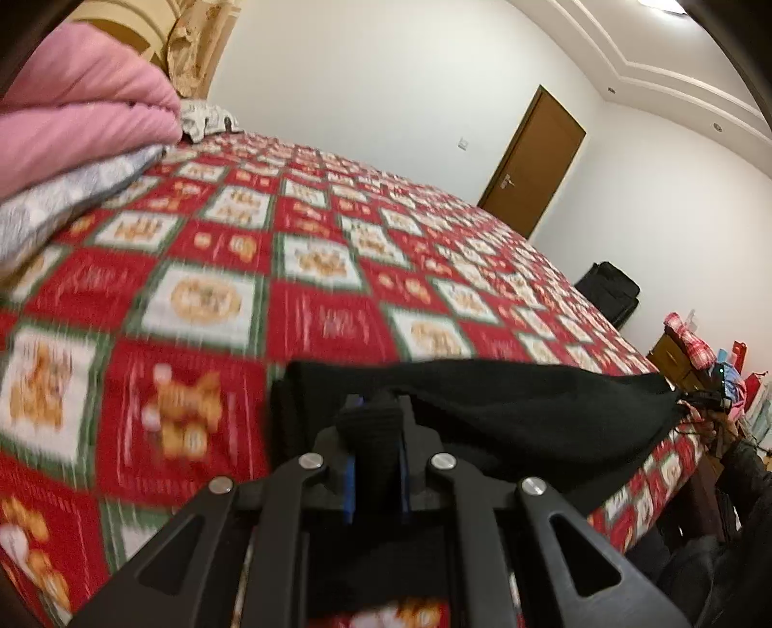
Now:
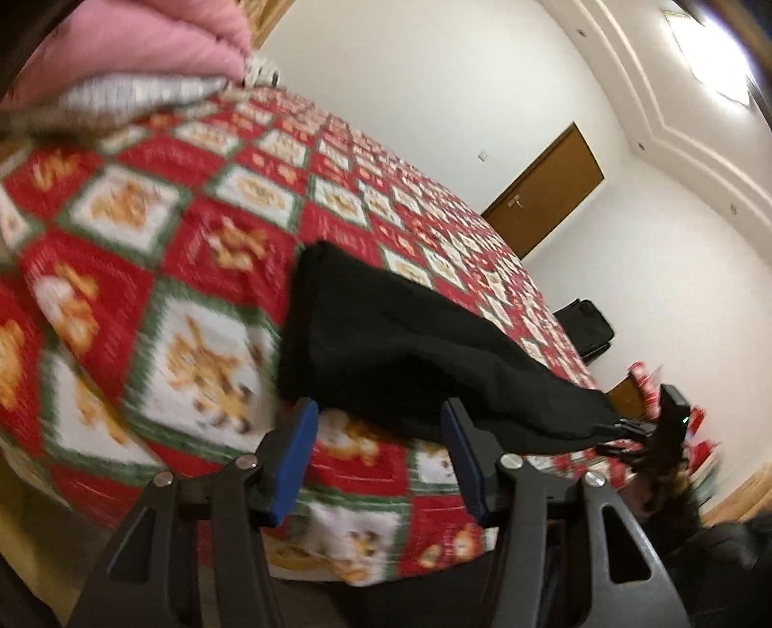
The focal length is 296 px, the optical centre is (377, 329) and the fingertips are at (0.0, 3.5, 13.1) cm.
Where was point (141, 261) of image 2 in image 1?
[72, 479]
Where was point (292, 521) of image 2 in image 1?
out of view
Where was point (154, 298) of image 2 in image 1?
[110, 532]
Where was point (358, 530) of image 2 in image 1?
out of view
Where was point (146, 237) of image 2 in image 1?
[69, 438]
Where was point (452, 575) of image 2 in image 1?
out of view
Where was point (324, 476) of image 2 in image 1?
out of view
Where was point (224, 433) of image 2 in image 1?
out of view
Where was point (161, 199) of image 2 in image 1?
[74, 366]
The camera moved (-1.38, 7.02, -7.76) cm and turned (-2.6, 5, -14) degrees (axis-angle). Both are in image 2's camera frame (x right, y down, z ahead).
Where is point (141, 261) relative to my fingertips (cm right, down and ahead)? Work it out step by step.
Same point in image 1: (72, 479)
Lens distortion: too large to triangulate
Depth ≈ 13.1 cm
Right of the camera ≈ -14.0 cm
Down from the camera ≈ -4.0 cm
Offset = (right, down, depth) − fingertips = (-14.0, -4.0, 13.1) − (0.0, 3.5, 13.1) = (-14.0, -7.5, 0.0) cm
Would the fingertips close on that exact spot? no
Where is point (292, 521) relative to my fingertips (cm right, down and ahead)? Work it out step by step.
Same point in image 1: out of view, so can't triangulate
Depth ≈ 12.6 cm
Right of the camera ≈ -4.4 cm
Down from the camera ≈ 10.0 cm
Offset = (right, down, depth) − fingertips = (-4.4, 10.0, 12.6) − (0.0, 3.5, 13.1) = (-4.4, 6.5, -0.5) cm
Would the fingertips close on that exact spot? no
